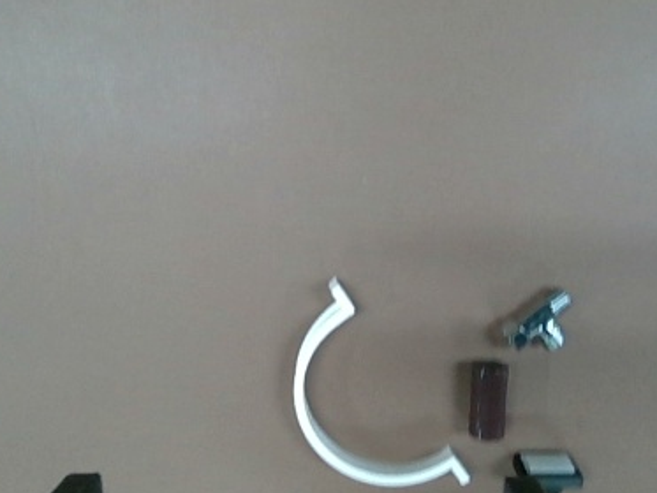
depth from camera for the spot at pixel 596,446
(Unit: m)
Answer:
About 0.577 metres.
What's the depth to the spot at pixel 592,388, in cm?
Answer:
About 57.0 centimetres.
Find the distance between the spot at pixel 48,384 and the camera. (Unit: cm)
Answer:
About 56.5 centimetres.
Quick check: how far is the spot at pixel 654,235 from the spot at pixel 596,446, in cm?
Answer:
About 18.7 centimetres.
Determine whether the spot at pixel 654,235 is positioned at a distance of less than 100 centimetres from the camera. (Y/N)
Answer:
Y.
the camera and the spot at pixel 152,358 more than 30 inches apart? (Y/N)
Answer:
N.
